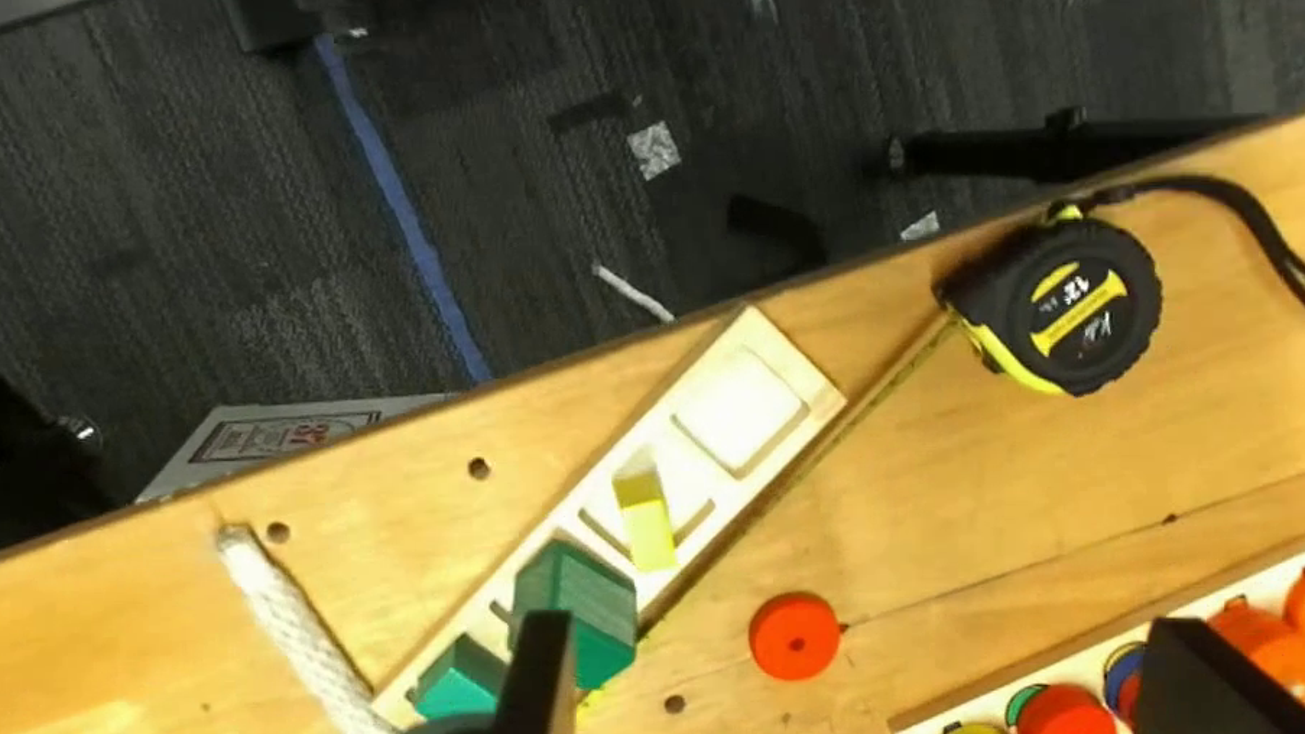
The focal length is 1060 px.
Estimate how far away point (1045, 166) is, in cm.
91.4
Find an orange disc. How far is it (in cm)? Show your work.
Pixel: (795, 619)
Endpoints: (749, 636), (838, 636)
Apparent size = 838 − 749 = 89 px
Actual size ≈ 3.8 cm
Depth = focal length × actual size / apparent size = 1060 × 3.8 / 89 = 45.3 cm
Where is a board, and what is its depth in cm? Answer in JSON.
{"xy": [750, 402], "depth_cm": 40.5}
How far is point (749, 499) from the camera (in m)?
0.42
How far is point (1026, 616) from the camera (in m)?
0.45
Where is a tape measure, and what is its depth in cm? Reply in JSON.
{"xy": [1058, 301], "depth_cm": 37.1}
